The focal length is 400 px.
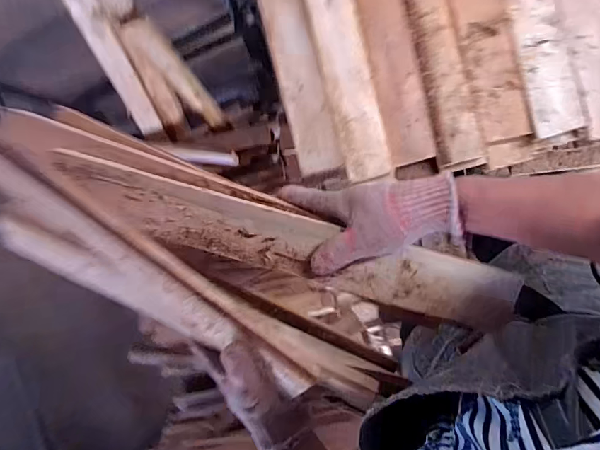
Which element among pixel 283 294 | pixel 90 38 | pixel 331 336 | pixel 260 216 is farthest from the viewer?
pixel 283 294

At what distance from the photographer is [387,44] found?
528mm

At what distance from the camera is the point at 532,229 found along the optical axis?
33.5 centimetres

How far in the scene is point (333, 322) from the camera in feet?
3.58

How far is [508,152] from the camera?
525mm

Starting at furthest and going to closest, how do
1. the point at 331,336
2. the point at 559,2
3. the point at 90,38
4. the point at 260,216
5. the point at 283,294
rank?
the point at 283,294, the point at 90,38, the point at 559,2, the point at 331,336, the point at 260,216

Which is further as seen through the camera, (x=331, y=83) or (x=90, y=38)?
(x=90, y=38)

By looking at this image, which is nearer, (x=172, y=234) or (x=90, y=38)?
(x=172, y=234)

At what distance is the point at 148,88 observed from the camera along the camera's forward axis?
101.0 centimetres

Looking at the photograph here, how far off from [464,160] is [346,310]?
2.417ft

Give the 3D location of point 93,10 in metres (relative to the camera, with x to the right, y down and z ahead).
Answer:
(-0.414, -0.431, 0.815)

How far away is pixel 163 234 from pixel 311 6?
1.196 feet

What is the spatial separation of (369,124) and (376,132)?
1.5 cm

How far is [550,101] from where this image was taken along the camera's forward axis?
0.49 metres

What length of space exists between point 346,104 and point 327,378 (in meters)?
0.35

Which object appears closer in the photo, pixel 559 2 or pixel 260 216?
pixel 260 216

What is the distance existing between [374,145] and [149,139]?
86.3 centimetres

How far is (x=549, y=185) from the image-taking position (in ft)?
1.06

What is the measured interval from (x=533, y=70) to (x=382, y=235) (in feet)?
1.11

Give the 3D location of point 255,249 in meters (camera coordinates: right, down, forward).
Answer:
(-0.045, 0.025, 0.405)

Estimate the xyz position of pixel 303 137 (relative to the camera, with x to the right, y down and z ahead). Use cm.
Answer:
(0.4, -12.0, 55.1)

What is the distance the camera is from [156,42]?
2.903 ft

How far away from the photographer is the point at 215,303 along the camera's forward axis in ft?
1.32
